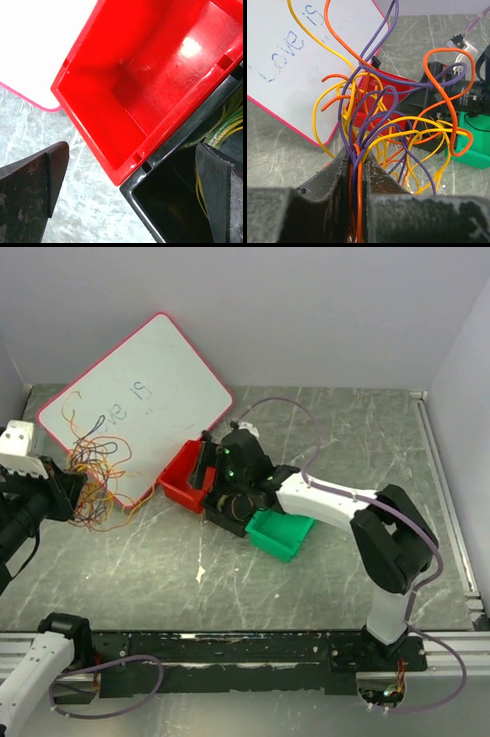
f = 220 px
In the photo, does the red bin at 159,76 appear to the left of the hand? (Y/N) N
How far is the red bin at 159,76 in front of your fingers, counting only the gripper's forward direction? 10.8 cm
